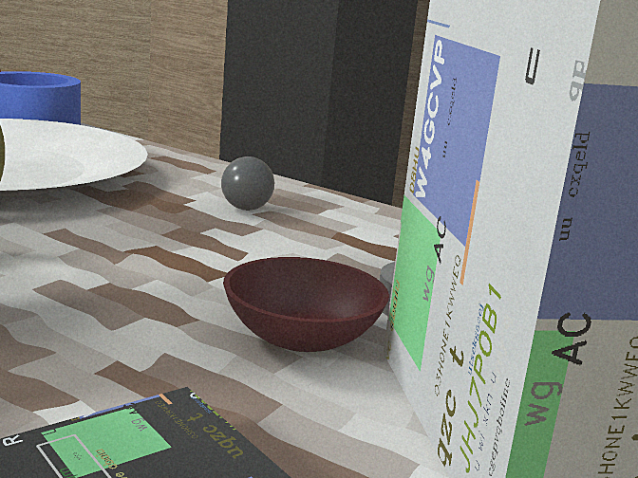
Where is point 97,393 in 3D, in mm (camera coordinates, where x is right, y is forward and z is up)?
(-94, 341, -65)

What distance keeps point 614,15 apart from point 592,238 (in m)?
0.06

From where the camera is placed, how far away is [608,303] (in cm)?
24.6

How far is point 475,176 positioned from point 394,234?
291 mm

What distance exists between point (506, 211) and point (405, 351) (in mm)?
118

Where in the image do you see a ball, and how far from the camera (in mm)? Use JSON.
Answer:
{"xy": [248, 183], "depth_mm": 583}

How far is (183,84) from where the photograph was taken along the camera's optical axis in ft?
9.04

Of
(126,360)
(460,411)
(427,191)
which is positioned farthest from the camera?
(126,360)

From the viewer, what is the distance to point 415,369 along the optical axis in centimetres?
35.3

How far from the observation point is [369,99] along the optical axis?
264.2 cm

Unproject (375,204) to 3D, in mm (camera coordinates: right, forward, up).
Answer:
(45, 653, 28)

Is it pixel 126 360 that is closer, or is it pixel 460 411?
pixel 460 411

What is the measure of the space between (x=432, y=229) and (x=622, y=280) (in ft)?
0.34

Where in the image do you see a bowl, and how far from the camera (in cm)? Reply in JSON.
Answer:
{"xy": [305, 300], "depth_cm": 43.7}

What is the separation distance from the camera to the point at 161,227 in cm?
55.2

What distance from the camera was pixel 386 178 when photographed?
2.88 metres

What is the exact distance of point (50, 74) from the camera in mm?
825

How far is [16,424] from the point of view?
12.33 inches

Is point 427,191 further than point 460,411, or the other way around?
point 427,191
